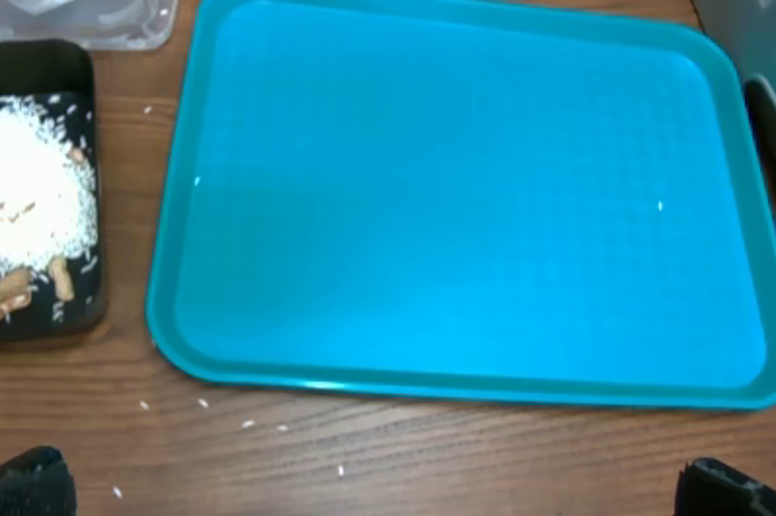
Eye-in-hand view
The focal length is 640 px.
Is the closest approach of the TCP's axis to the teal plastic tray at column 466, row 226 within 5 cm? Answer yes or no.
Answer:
No
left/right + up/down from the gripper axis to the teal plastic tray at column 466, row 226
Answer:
Right by 6.0 cm / down by 9.4 cm
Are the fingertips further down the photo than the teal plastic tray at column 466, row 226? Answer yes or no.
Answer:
Yes
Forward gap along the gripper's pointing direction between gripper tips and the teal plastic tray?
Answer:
31.6 cm
